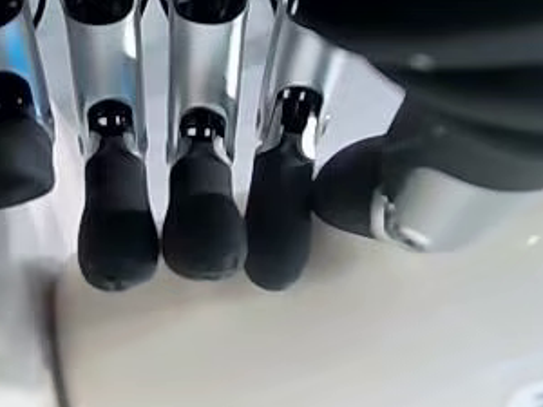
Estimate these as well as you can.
**What's the as-the-crow-flies distance from point 406,389 to point 294,0? (Unit: inches) Just the number.**
4

**Find the distance between point 160,355 and the camera. (Unit: inches) Just the number.**
6

**How much distance separates the camera from point 294,0? (Unit: inches) Just the number.**
3

**Estimate, in the real 3D scene, the distance from point 227,100 to point 127,359. (Unit: inches) Just the number.**
3

**Work out how far point 406,389 is from the camera's viewpoint. (Unit: inches) Just the number.**
6

**Distance of point 127,359 from the lens? (Unit: inches) Just the number.**
6

**What's the distance from my viewpoint to point 227,100? (Unit: inches) Just the number.**
6

**Camera-to-point 80,330 range? (Unit: inches) Just the number.**
6

